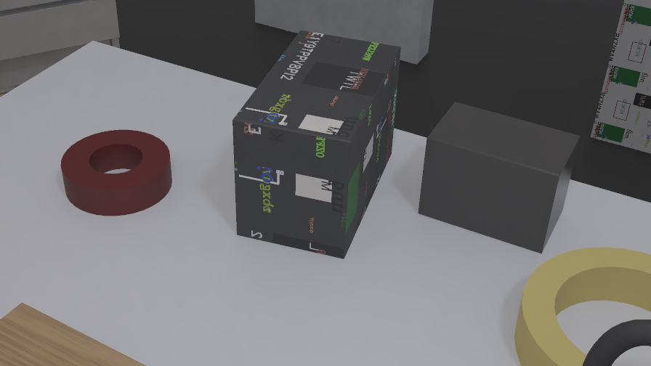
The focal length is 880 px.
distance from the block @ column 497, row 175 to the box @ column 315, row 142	11 cm
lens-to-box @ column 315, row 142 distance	45 cm
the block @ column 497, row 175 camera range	49 cm
